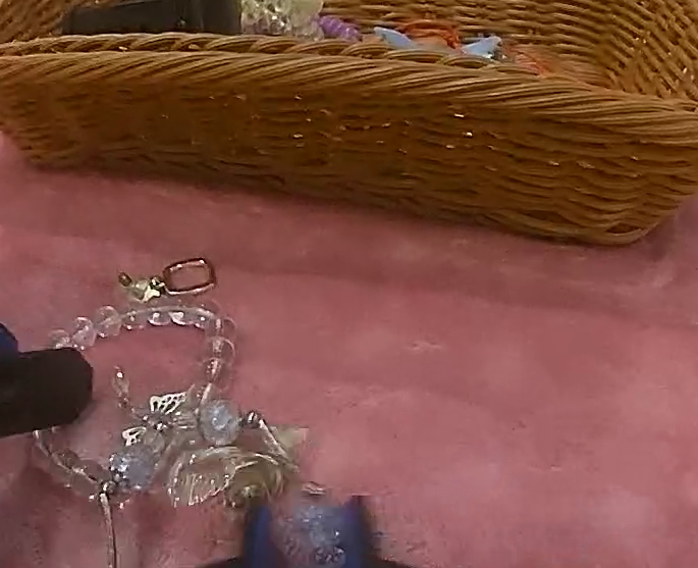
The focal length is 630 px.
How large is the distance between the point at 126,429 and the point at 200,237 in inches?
2.77

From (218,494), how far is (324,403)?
3.3 centimetres

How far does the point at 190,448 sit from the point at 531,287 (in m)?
0.100

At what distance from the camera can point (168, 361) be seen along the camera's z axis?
15.2 centimetres

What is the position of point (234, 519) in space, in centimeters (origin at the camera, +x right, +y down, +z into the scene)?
(-2.3, 4.8, 12.0)

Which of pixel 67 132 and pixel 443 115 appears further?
pixel 67 132

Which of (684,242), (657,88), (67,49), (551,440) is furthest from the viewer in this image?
(657,88)

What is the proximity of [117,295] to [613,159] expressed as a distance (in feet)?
0.452

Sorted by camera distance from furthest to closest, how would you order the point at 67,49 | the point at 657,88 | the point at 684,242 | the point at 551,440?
the point at 657,88 > the point at 684,242 > the point at 67,49 > the point at 551,440

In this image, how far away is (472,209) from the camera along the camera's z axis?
0.185 meters

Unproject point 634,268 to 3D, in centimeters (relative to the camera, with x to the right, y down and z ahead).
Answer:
(8.6, -0.7, 17.6)

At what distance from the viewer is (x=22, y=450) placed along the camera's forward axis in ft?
0.430

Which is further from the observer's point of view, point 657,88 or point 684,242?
point 657,88

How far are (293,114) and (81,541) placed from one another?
0.393 feet

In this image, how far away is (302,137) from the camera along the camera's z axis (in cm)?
17.5

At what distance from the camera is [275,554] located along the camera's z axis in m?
0.115

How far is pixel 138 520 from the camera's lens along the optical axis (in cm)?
12.0

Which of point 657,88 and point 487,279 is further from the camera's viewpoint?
point 657,88

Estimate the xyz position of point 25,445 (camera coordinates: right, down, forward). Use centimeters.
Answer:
(-7.7, 3.7, 13.2)

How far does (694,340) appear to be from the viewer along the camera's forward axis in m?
0.156

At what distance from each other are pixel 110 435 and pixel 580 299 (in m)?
0.127

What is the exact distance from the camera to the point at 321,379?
0.148 meters

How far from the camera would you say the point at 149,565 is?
0.112 meters
